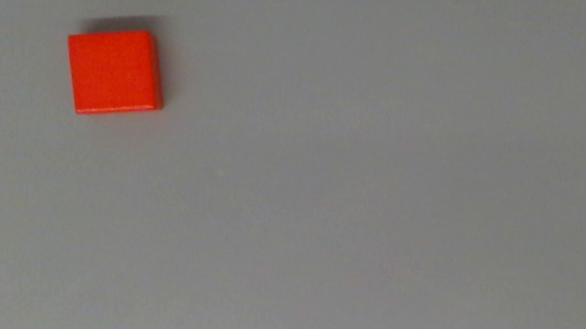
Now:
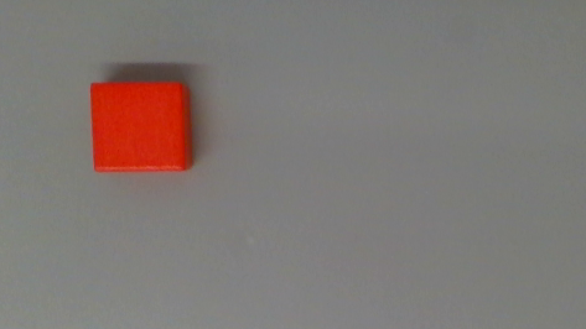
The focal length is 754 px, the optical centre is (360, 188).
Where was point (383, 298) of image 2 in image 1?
[340, 218]
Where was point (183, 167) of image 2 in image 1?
[155, 107]
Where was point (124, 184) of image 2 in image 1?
[104, 127]
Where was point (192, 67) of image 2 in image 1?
[159, 18]
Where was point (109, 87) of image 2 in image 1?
[85, 38]
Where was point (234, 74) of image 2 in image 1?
[197, 24]
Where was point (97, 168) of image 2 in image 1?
[78, 111]
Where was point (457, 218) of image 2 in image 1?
[403, 144]
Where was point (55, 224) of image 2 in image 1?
[44, 164]
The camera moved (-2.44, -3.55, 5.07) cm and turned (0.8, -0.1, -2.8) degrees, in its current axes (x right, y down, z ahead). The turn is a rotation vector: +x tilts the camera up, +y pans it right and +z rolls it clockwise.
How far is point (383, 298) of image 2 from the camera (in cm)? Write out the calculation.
Match in image 1: (340, 218)
Lens distortion: small
Corrected for the turn = (340, 218) rotated by (-0.8, 0.1, 2.8) degrees = (340, 228)
Parallax in y = 228 - 298 = -70 px
Pixels from centre = 228 - 188 = 40 px
Depth = (focal length * move down - pixels from centre * move ahead) / parallax = (754 * (-3.55) - 40 * 5.07) / (-70) = (-2676.7 - 202.8) / (-70) = -2879.5 / (-70) = 41.1 cm
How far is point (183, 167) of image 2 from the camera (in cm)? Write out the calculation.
Match in image 1: (155, 107)
Lens distortion: small
Corrected for the turn = (155, 107) rotated by (-0.8, 0.1, 2.8) degrees = (161, 108)
Parallax in y = 108 - 167 = -59 px
Pixels from centre = 108 - 188 = -80 px
Depth = (focal length * move down - pixels from centre * move ahead) / parallax = (754 * (-3.55) - (-80) * 5.07) / (-59) = (-2676.7 - (-405.6)) / (-59) = -2271.1 / (-59) = 38.5 cm
